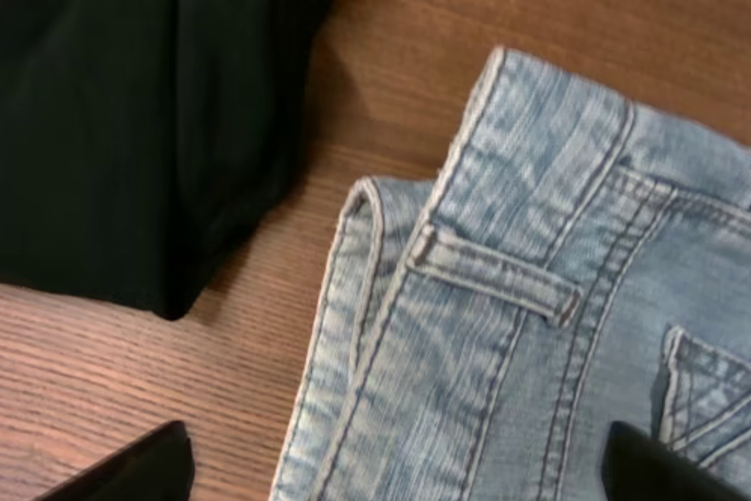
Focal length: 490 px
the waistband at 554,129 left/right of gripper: right
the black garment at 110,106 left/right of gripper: left
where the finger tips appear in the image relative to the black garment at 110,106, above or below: below
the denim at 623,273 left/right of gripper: right
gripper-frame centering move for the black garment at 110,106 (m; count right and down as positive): -0.075, -0.056
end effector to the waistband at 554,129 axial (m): 0.061
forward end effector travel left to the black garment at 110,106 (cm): 6.2
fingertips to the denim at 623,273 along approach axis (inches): 2.4
